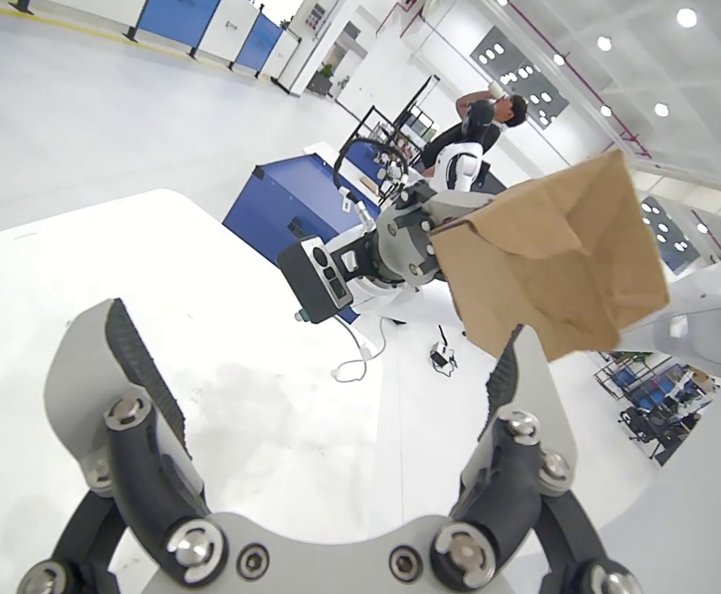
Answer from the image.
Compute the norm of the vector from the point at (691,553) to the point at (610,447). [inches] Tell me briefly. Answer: I'd say 211.6 inches.
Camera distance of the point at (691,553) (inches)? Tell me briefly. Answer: That's 11.3 inches.
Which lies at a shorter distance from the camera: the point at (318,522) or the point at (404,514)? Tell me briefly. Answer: Going with the point at (318,522).
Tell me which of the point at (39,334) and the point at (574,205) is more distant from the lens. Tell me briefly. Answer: The point at (39,334) is further away.
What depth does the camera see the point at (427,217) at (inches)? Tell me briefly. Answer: Depth: 10.8 inches.
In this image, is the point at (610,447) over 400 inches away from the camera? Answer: no
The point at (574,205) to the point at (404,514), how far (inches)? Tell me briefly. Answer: I'd say 68.7 inches.
